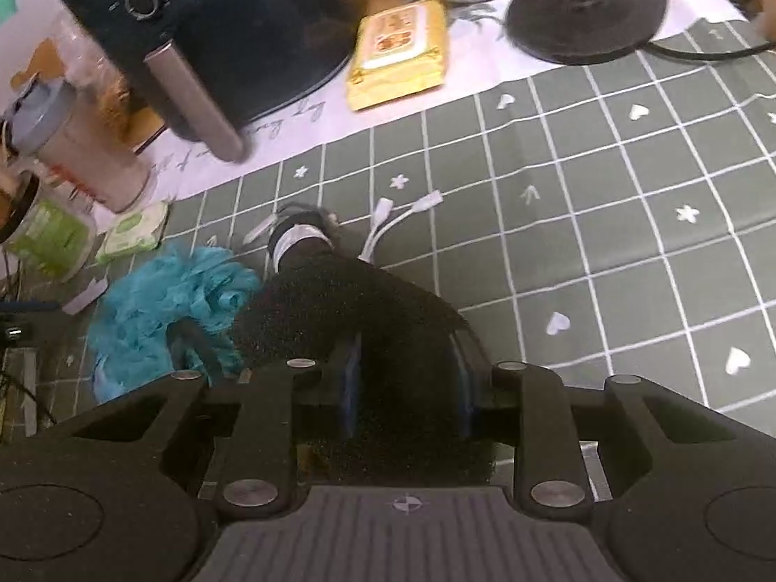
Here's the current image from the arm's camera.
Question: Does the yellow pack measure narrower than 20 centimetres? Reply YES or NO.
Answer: YES

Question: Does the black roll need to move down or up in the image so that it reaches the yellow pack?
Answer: up

